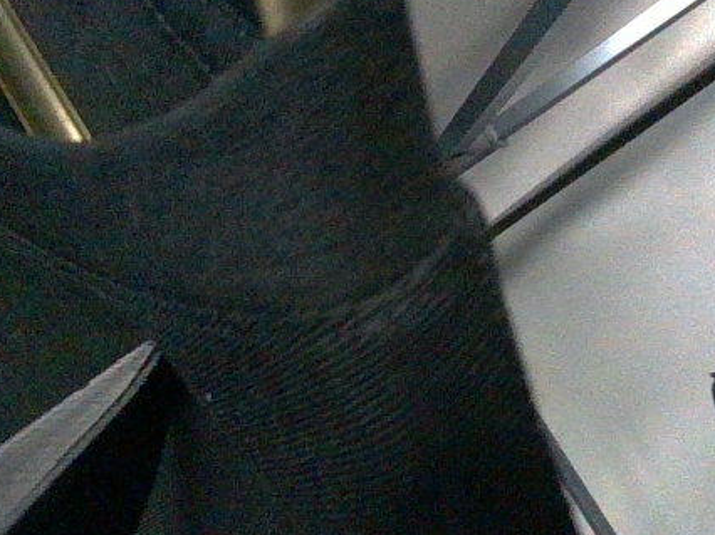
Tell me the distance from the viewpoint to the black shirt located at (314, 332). 6.6 centimetres
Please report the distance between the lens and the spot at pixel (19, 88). 10.5 centimetres
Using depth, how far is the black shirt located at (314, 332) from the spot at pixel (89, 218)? 3.1 centimetres
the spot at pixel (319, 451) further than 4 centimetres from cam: Yep
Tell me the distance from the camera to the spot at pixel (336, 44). 6.1 centimetres
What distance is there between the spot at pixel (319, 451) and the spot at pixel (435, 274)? 2.4 centimetres
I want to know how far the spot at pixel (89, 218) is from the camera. 7.7 centimetres
